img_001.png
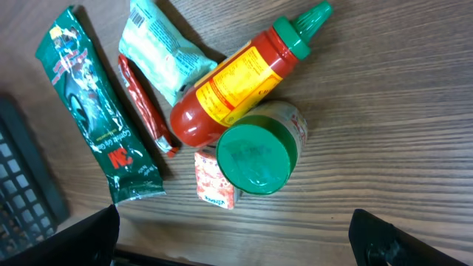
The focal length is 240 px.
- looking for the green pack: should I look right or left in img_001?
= left
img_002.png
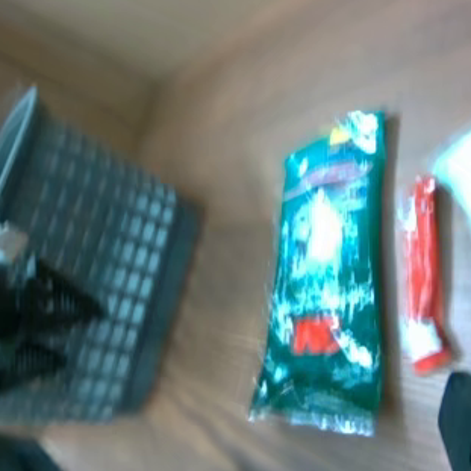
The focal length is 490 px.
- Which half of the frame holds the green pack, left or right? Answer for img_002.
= right
